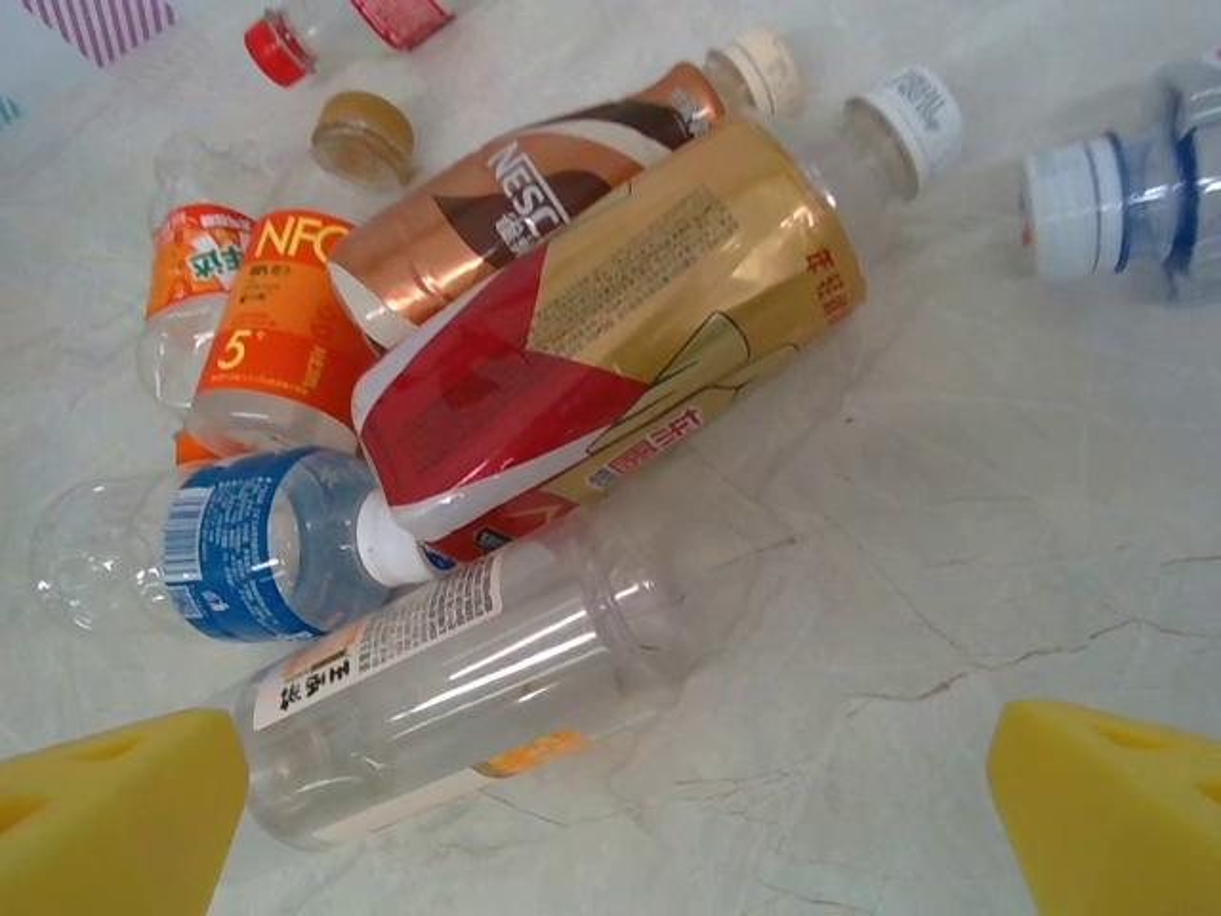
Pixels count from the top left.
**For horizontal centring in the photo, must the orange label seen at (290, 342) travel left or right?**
right

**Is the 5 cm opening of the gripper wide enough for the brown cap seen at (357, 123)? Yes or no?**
yes

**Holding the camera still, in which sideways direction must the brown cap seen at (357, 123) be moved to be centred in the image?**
right

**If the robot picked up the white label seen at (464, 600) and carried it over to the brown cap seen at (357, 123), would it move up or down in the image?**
up

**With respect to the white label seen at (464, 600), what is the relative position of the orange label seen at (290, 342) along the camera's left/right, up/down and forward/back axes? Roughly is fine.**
left: 7 cm, up: 8 cm and forward: 6 cm

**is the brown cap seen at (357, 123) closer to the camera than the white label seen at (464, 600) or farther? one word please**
farther

